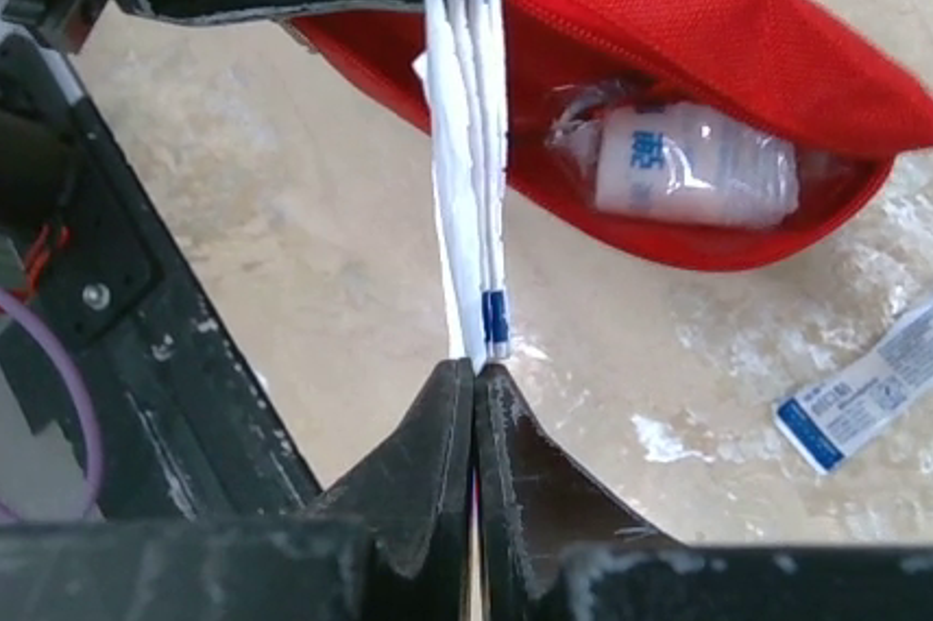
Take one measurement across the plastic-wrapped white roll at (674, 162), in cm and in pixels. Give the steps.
Physical size ≈ 5.0 cm
Opposite edges: (599, 157), (797, 171)
Size in the image = √((797 - 599)² + (171 - 157)²) = 198 px
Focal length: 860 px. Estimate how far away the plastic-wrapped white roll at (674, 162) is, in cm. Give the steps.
Distance = focal length · physical size / size in the image = 860 · 5.0 / 198 = 21.7 cm
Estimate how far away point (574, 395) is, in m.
0.363
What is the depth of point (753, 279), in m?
0.342
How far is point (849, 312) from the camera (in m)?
0.327
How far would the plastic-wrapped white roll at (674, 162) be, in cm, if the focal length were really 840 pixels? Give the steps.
Distance = focal length · physical size / size in the image = 840 · 5.0 / 198 = 21.2 cm
